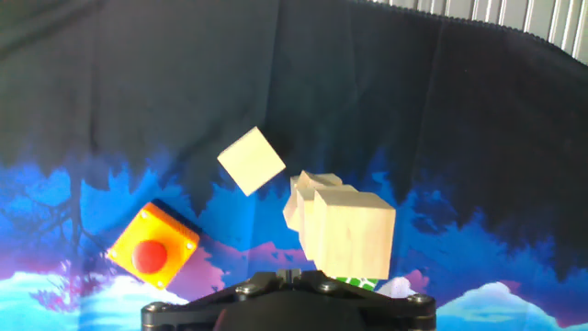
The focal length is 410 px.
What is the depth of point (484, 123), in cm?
59.0
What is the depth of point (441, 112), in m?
0.581
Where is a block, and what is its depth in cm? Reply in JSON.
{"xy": [250, 160], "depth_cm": 49.5}
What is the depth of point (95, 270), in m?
0.552
